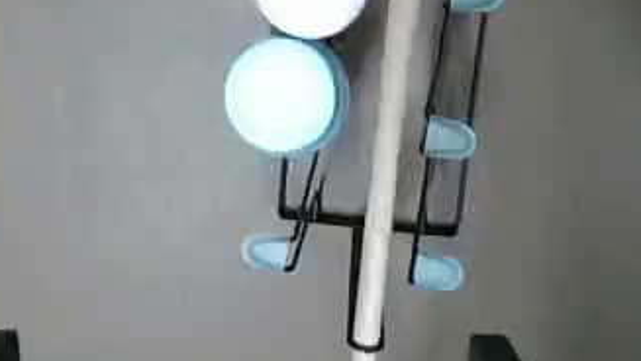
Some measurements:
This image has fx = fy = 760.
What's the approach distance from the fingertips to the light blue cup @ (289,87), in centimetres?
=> Approx. 22.9cm
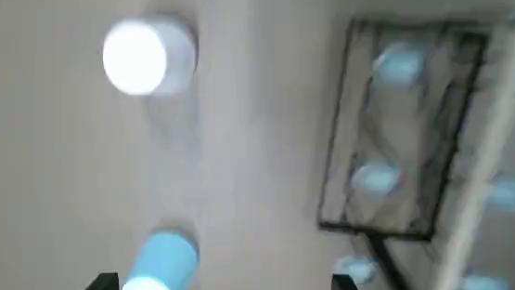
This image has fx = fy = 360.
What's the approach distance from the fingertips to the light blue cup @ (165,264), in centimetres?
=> Approx. 23.8cm
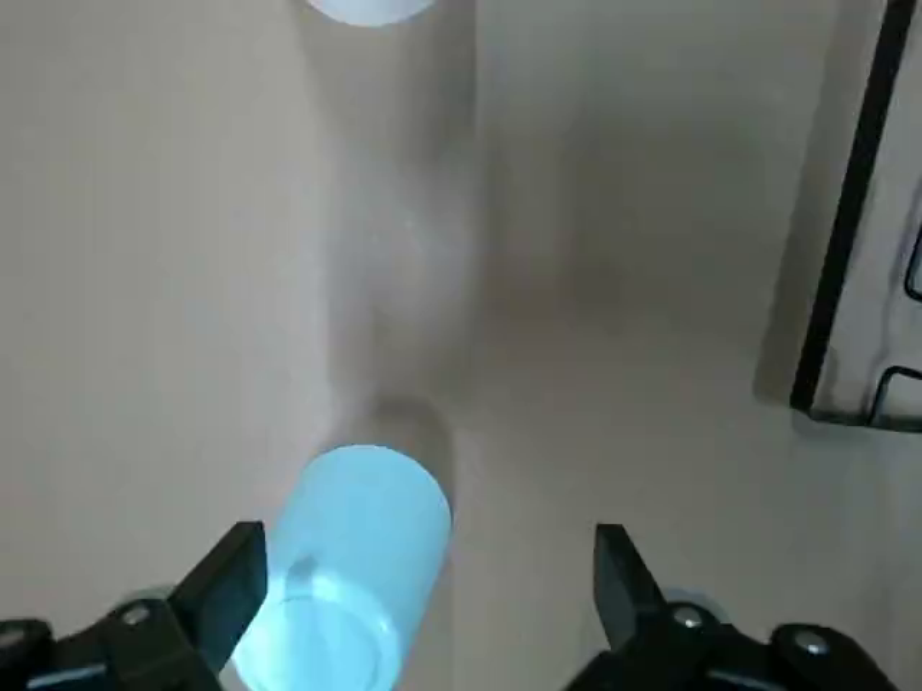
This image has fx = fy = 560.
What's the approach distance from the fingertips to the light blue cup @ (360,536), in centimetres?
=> Approx. 3.3cm
